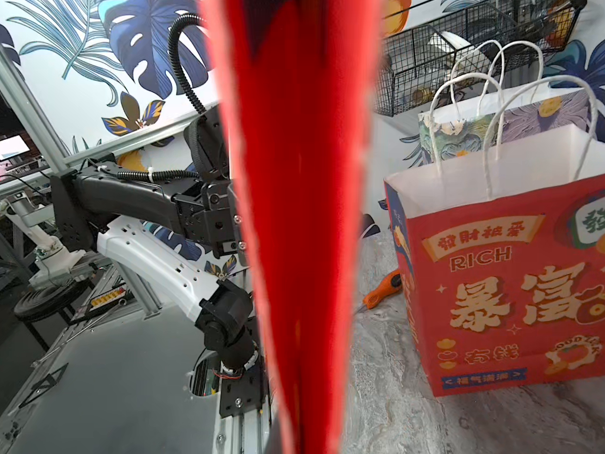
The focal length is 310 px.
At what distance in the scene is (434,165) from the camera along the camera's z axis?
1.255 ft

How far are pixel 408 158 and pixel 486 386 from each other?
0.55 m

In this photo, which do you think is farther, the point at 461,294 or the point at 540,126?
the point at 540,126

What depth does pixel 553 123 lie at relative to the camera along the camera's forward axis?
0.47 m

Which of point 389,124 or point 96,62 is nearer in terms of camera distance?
point 96,62

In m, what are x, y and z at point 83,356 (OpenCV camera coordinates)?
(-0.526, 0.291, 0.732)

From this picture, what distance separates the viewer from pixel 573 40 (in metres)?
0.63

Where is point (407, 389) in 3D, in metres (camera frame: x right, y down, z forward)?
(0.150, 0.218, 0.439)

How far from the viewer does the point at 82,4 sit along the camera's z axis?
573 millimetres

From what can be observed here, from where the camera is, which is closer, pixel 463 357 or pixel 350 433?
pixel 463 357

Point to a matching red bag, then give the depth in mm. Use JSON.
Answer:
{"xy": [520, 278], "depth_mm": 322}

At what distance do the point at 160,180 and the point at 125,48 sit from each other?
35.9 centimetres

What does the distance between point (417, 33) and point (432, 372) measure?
2.017 feet

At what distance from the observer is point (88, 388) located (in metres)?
0.64

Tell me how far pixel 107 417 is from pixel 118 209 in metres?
0.38

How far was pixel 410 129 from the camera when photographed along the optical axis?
78.2 centimetres

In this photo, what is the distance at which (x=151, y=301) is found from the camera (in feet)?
2.62

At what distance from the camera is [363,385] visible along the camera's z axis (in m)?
0.47
